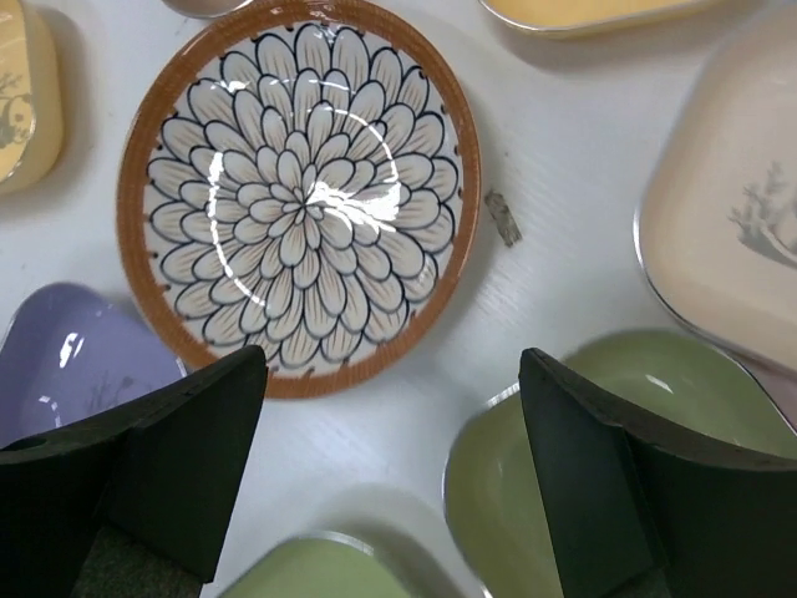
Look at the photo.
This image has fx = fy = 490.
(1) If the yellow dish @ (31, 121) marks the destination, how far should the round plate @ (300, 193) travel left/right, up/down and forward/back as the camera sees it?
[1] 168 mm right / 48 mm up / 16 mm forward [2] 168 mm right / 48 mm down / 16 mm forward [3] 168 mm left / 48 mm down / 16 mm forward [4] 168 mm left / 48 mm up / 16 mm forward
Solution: 4
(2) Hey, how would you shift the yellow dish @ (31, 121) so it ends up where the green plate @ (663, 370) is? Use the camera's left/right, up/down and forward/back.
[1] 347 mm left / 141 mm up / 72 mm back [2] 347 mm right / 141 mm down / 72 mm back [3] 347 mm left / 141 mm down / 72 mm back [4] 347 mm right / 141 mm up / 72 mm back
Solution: 2
